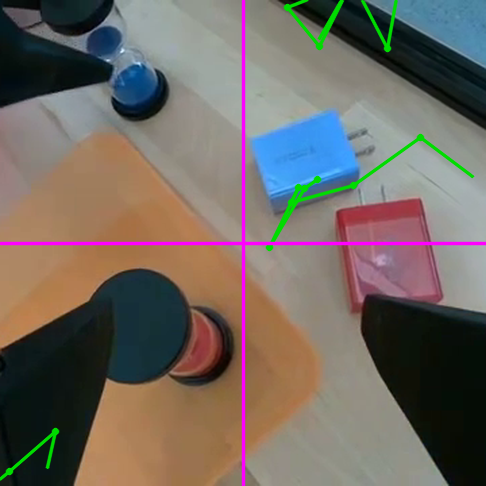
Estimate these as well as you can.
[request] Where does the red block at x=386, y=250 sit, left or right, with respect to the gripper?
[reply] right
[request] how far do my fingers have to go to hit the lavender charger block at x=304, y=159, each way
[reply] right by 5.1 cm; up by 0.9 cm; forward by 16.7 cm
